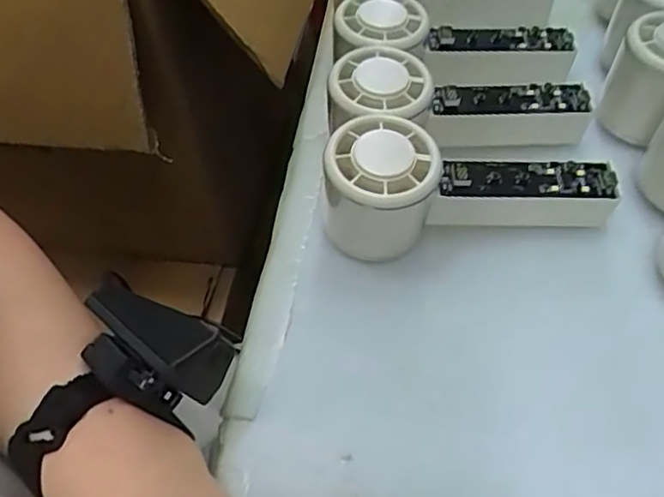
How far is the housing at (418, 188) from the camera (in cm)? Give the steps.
Opposite edges: (324, 222), (616, 173)
Actual size ≈ 15.0 cm
Size in pixels = √((616 − 324)² + (222 − 173)²) = 296 px
Focal length ≈ 640 px
Distance = focal length × actual size / size in pixels = 640 × 15.0 / 296 = 32.4 cm
